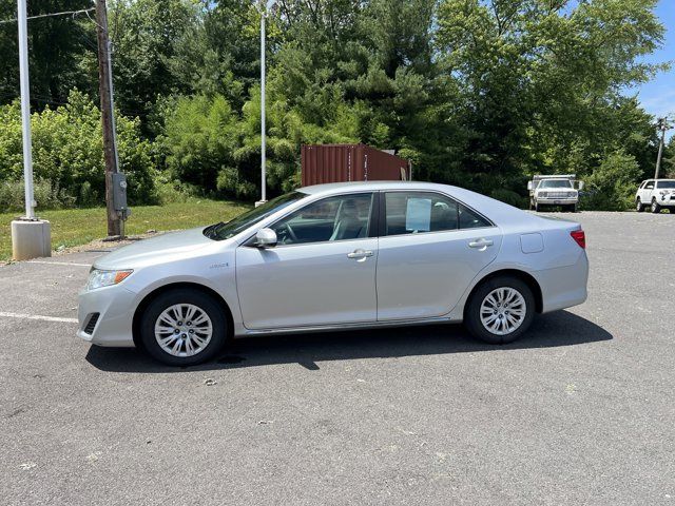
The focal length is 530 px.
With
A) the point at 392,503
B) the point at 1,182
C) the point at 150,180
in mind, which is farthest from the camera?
the point at 150,180

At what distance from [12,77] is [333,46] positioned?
28127 millimetres

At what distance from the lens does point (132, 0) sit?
141ft

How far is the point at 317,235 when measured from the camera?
4.85m

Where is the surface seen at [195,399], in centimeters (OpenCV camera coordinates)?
(-106, 109, 396)

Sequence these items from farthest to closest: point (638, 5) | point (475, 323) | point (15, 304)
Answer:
1. point (638, 5)
2. point (15, 304)
3. point (475, 323)

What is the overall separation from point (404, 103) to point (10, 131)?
1789 cm

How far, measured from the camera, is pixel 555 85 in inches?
1380

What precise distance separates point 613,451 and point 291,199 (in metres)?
3.37

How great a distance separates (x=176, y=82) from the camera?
40.1 meters

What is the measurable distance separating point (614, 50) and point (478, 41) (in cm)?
994

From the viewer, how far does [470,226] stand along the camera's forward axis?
16.9 feet

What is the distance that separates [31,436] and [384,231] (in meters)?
3.16

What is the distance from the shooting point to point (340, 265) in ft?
15.5

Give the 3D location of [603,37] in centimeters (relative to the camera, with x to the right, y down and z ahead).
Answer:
(1677, -1358, 3347)

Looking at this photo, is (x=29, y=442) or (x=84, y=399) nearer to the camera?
(x=29, y=442)

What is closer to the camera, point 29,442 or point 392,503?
point 392,503

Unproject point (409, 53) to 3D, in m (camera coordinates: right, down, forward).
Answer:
(3.92, -10.85, 28.84)

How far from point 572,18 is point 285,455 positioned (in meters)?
37.0

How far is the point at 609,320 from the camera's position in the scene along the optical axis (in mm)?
6047

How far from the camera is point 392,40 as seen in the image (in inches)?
1115

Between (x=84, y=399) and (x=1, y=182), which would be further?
(x=1, y=182)

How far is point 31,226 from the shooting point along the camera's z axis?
33.0ft
